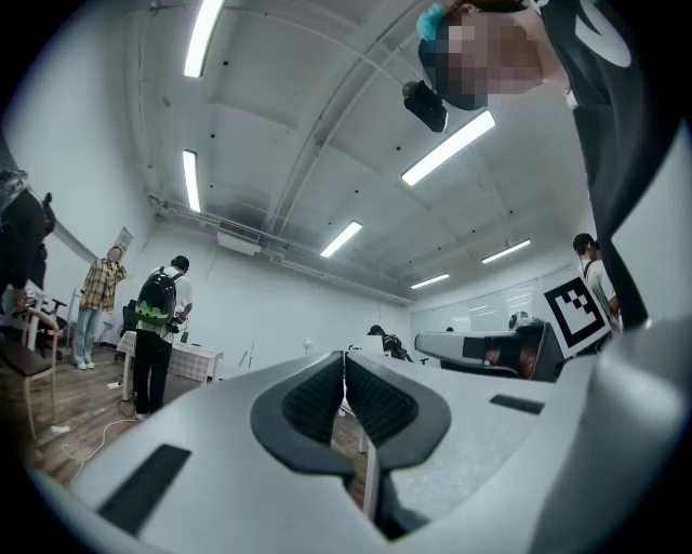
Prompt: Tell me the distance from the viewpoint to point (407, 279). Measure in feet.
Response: It's roughly 19.8 ft from the lens.

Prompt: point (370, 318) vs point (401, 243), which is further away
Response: Point (370, 318) is the farther one.

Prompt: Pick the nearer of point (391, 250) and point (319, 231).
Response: Point (319, 231), by the look of it.

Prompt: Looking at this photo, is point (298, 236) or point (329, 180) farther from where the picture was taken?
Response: Point (298, 236), I'd say.

